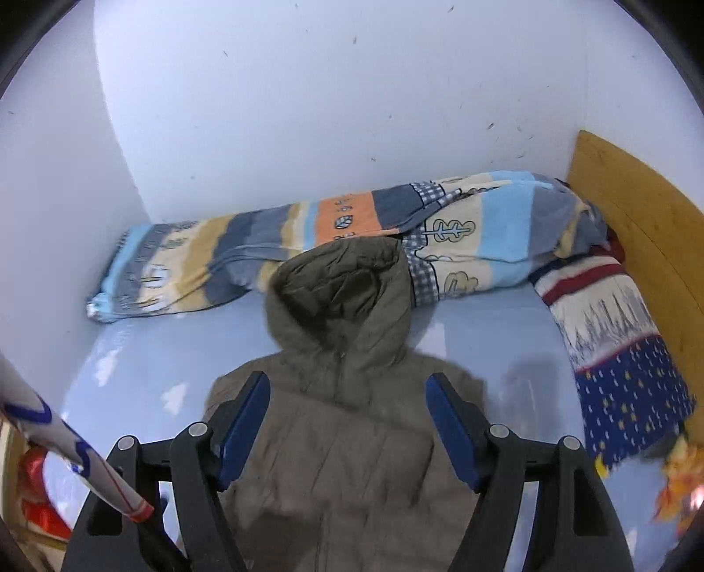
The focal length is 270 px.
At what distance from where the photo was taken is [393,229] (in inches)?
24.83

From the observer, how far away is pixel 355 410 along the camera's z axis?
41.2 cm

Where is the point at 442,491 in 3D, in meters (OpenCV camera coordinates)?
(0.129, 0.255, 0.282)

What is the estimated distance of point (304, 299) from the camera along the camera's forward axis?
493 millimetres

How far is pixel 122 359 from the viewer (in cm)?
61.1

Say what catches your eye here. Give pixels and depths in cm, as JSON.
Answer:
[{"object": "striped blanket", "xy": [264, 246], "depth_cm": 66.0}]

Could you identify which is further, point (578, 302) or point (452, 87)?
point (452, 87)

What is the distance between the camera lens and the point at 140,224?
101.4 centimetres

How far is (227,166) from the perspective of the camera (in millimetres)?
863

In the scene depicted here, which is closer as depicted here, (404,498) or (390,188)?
(404,498)

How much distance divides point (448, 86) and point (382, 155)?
348mm

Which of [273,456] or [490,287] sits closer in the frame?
[273,456]

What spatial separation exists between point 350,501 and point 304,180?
95.9 centimetres

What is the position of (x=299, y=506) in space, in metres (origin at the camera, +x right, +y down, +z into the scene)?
(-0.068, 0.298, 0.308)

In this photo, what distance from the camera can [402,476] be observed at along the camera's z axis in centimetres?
30.5

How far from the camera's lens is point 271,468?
1.118ft

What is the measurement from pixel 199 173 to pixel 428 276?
0.943m

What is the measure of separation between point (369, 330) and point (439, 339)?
166 mm
